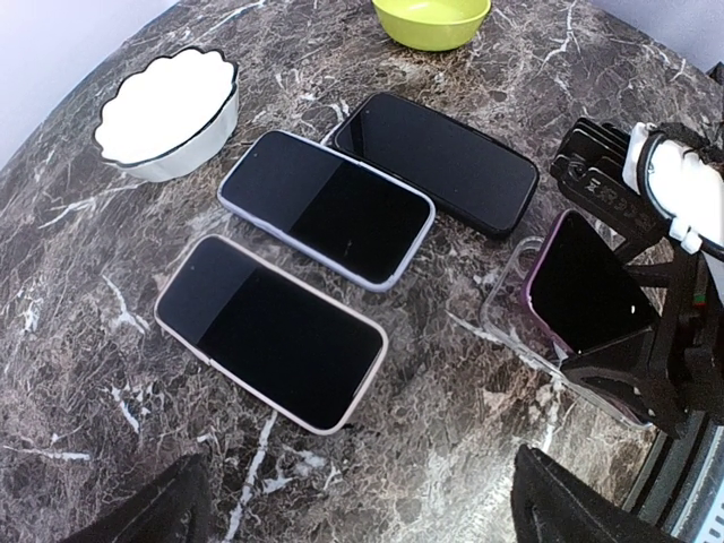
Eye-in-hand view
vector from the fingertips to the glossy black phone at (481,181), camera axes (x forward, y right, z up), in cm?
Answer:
[16.9, 8.9, 11.9]
